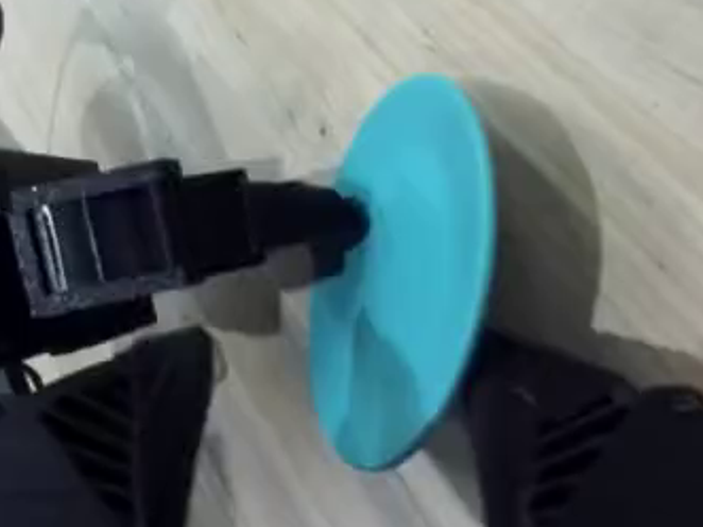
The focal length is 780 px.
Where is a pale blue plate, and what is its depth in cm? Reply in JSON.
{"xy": [396, 313], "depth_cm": 22.7}
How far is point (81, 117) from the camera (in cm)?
43.0
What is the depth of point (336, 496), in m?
0.285
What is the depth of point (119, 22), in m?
0.393
